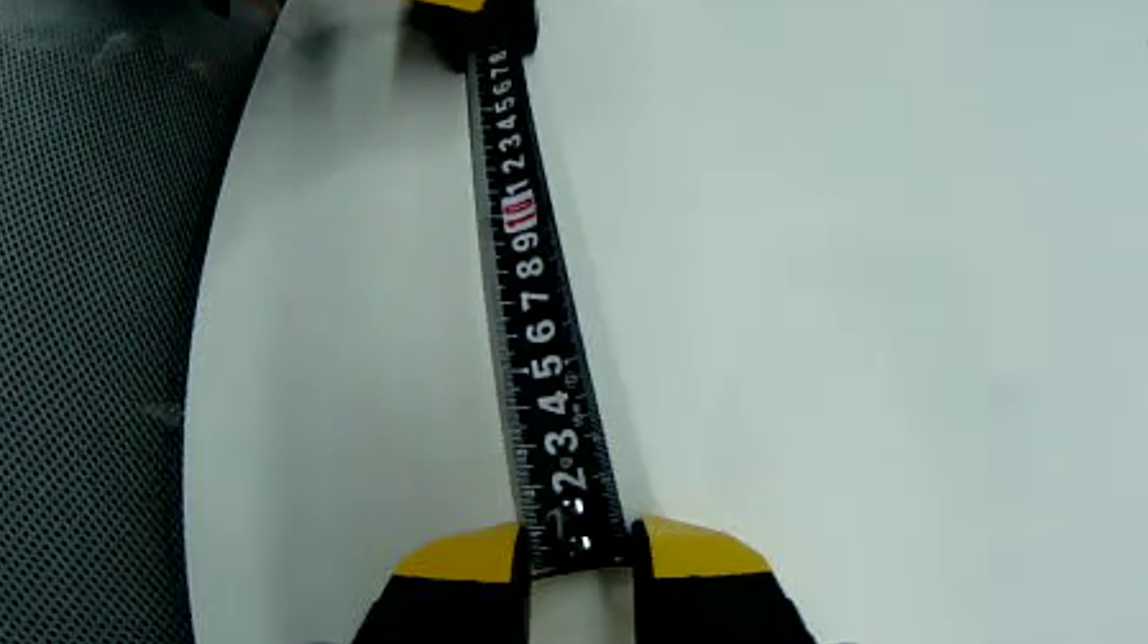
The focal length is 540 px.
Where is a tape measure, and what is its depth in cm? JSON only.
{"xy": [563, 479], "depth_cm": 11.9}
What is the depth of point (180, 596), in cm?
13.2
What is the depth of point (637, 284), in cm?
16.0
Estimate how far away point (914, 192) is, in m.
0.164
